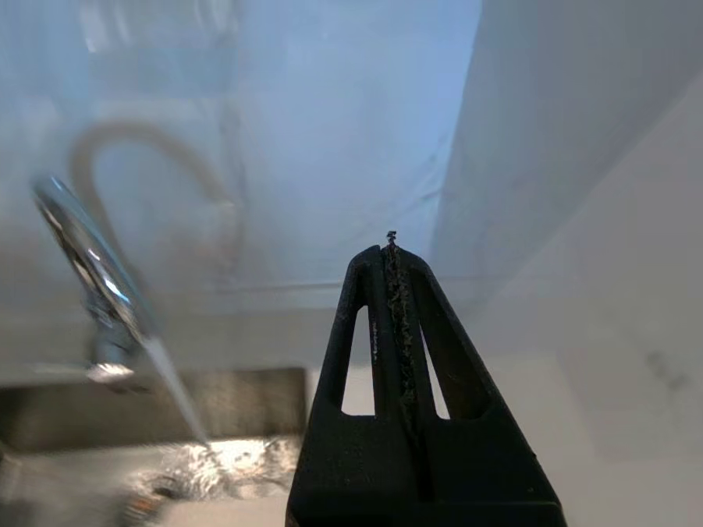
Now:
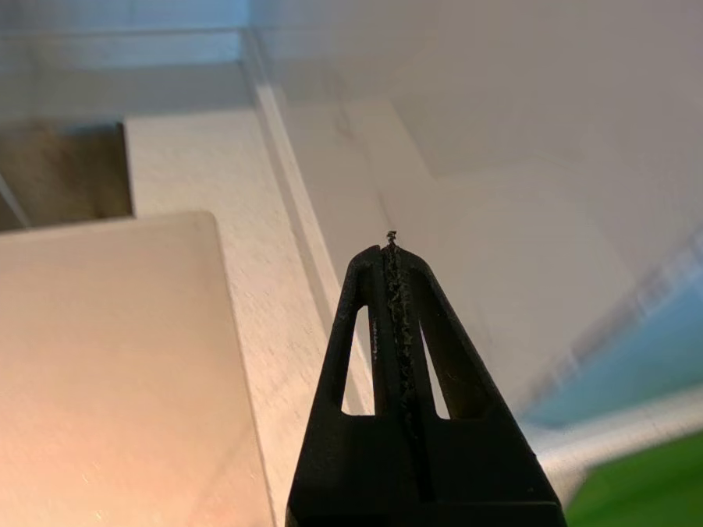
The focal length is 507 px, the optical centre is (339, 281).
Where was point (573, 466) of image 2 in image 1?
out of view
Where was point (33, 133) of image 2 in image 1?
[232, 375]
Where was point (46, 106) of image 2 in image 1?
[243, 347]
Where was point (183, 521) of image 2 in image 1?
out of view
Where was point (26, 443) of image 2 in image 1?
out of view
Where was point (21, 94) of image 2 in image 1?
[225, 333]
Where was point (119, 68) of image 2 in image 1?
[305, 309]
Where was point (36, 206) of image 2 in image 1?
[219, 419]
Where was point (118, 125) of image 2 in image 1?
[301, 371]
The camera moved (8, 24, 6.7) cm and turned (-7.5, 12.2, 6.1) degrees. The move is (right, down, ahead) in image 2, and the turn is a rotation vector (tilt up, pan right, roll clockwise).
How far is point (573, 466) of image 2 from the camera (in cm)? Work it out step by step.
Match in image 1: out of view, so can't triangulate
Estimated depth ~ 43.3 cm
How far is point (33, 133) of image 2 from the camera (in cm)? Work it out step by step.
Match in image 1: (232, 375)
Lens distortion: small
Corrected for the turn = (232, 375) rotated by (7.5, -12.2, -6.1) degrees = (123, 329)
Parallax in y = 329 - 133 = 196 px
Pixels from centre = 329 - 281 = 48 px
Depth = (focal length * move down - pixels from centre * move ahead) / parallax = (507 * 24 - 48 * 6.7) / 196 = (12168 - 321.6) / 196 = 11846.4 / 196 = 60.4 cm
